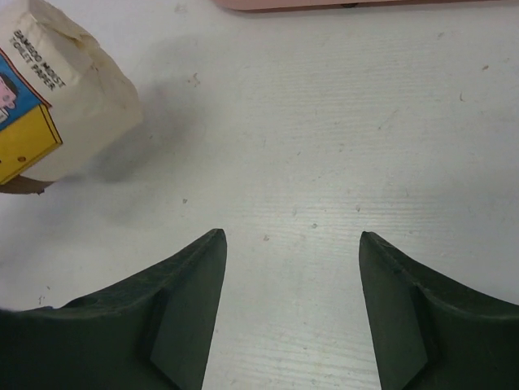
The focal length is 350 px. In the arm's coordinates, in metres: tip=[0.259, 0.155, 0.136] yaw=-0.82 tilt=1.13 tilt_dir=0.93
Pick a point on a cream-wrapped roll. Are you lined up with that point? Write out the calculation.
Cream-wrapped roll: pixel (48, 104)
Going straight down, the gripper lands at: (353, 254)
Error right in the picture ≈ -0.179 m
Error up in the picture ≈ 0.095 m
Picture right, in the arm's axes = (cos(yaw), sin(yaw)) = (cos(-0.82), sin(-0.82)) = (0.682, -0.731)
Picture up, in the arm's axes = (-sin(yaw), cos(yaw)) = (0.731, 0.682)
Move = error right × picture right + error up × picture up = -0.179 × (0.682, -0.731) + 0.095 × (0.731, 0.682) = (-0.053, 0.196) m
Goal = tip + move = (0.259, 0.155) + (-0.053, 0.196) = (0.206, 0.351) m
Length of the move = √((-0.053)² + 0.196²) = 0.203 m
Lined up (within 0.02 m)? 0.203 ≥ 0.02, so no
